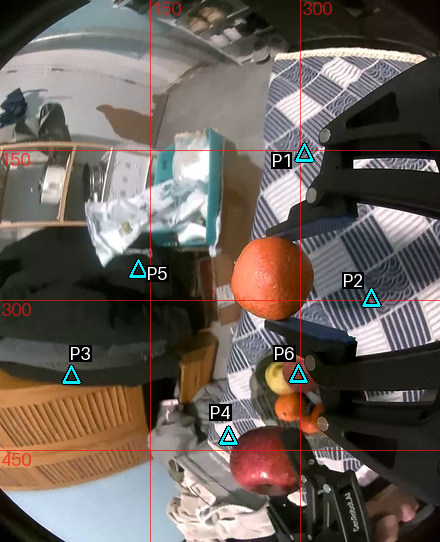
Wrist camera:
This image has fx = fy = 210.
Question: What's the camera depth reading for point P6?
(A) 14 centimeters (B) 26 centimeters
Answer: B

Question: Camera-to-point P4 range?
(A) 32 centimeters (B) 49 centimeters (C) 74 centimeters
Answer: B

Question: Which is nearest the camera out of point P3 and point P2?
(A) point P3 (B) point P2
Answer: B

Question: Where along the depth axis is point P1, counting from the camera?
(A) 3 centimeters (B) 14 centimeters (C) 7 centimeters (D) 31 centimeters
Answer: D

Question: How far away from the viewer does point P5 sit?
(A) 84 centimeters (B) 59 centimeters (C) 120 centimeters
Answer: B

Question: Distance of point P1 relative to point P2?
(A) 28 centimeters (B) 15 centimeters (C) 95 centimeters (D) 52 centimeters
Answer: A

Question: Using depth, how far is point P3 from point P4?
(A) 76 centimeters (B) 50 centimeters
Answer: B

